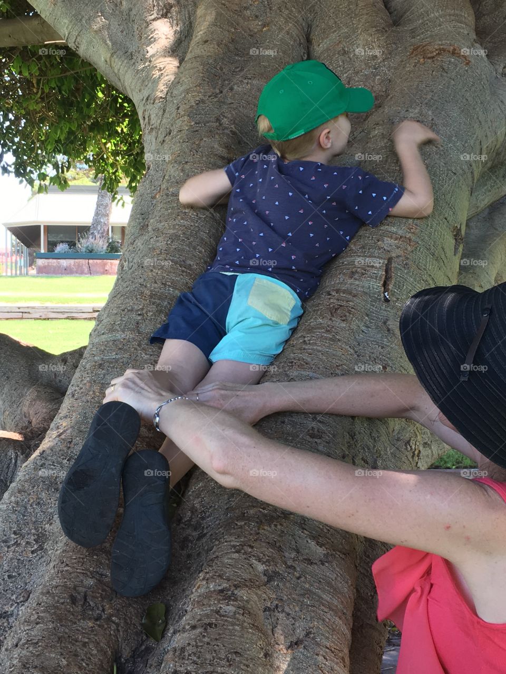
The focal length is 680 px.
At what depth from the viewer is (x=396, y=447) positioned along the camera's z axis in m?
2.46

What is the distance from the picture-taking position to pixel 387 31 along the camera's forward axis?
3871 millimetres

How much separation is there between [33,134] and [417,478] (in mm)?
8499

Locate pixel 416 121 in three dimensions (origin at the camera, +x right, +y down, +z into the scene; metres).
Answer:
(0.76, -1.00, 3.16)

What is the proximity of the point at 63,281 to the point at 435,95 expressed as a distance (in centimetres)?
2285

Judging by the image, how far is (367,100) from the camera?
2.87m

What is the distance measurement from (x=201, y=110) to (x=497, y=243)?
2326mm

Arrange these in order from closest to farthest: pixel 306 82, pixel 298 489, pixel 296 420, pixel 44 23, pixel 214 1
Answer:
pixel 298 489, pixel 296 420, pixel 306 82, pixel 214 1, pixel 44 23

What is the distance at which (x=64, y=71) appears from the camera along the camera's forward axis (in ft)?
25.2

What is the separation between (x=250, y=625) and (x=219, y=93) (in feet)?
9.11

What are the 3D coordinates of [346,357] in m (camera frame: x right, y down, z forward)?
(0.33, 0.07, 2.43)

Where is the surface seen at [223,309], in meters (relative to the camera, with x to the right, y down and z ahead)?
(-0.11, -0.10, 2.57)

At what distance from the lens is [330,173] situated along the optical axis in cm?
274

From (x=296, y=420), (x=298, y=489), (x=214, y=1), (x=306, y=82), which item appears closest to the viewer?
(x=298, y=489)

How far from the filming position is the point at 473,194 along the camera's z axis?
4086 millimetres

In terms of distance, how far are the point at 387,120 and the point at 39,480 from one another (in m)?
2.28

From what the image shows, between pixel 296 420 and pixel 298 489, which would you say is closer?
pixel 298 489

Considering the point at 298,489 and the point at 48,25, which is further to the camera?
the point at 48,25

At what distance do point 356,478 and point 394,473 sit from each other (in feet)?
0.28

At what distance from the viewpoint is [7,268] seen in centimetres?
3519

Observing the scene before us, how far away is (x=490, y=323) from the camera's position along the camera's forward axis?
1.50 m

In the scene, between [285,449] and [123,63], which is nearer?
[285,449]

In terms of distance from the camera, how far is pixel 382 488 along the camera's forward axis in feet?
4.88
